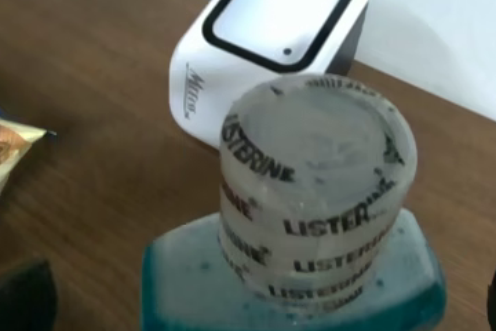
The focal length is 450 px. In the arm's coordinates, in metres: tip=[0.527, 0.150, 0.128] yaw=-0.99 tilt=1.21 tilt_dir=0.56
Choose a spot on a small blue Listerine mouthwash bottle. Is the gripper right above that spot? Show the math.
Small blue Listerine mouthwash bottle: at (294, 283)
Spot straight below the gripper: (269, 282)
Offset right in the image ≈ 0.003 m
Offset up in the image ≈ -0.008 m
Image right, in the arm's axes = (cos(yaw), sin(yaw)) = (cos(-0.99), sin(-0.99)) = (0.549, -0.836)
Image up, in the arm's axes = (-sin(yaw), cos(yaw)) = (0.836, 0.549)
Move = offset right × image right + offset up × image up = 0.003 × (0.549, -0.836) + (-0.008) × (0.836, 0.549) = (-0.005, -0.007) m
New position = tip + move = (0.527, 0.150) + (-0.005, -0.007) = (0.522, 0.143) m
Distance to move = √((-0.005)² + (-0.007)²) = 0.009 m
Lined up (within 0.02 m)? 0.009 < 0.02, so yes
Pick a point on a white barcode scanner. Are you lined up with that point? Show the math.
White barcode scanner: at (276, 28)
Spot straight below the gripper: (269, 282)
Offset right in the image ≈ 0.006 m
Offset up in the image ≈ 0.185 m
Image right, in the arm's axes = (cos(yaw), sin(yaw)) = (cos(-0.99), sin(-0.99)) = (0.549, -0.836)
Image up, in the arm's axes = (-sin(yaw), cos(yaw)) = (0.836, 0.549)
Move = offset right × image right + offset up × image up = 0.006 × (0.549, -0.836) + 0.185 × (0.836, 0.549) = (0.158, 0.097) m
New position = tip + move = (0.527, 0.150) + (0.158, 0.097) = (0.685, 0.247) m
Distance to move = √(0.158² + 0.097²) = 0.185 m
Lined up (within 0.02 m)? 0.185 ≥ 0.02, so no
